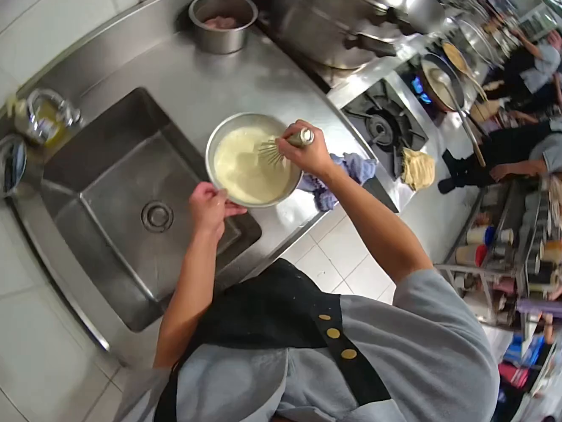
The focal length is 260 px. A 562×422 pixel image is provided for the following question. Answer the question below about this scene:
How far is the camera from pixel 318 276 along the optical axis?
1540 millimetres

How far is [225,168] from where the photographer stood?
0.559 metres

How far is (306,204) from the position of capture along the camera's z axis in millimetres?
641

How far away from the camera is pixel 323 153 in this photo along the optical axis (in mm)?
469

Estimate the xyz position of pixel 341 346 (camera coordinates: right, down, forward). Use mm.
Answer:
(69, 141, 245)

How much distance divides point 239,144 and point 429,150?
0.832 meters

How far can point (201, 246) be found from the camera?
430 millimetres

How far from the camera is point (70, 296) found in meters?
0.446

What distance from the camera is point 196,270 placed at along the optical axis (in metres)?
0.415

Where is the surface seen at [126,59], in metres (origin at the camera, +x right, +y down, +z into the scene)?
(-0.406, -0.424, 0.537)

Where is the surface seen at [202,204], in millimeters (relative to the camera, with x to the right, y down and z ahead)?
(-139, -11, 455)

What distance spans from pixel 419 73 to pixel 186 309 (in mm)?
1198

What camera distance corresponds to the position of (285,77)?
666mm

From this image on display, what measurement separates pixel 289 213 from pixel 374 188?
1.134 ft

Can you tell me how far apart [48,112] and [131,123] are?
0.309m

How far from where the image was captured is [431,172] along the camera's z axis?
0.867 metres

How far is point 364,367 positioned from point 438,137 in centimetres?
103.8
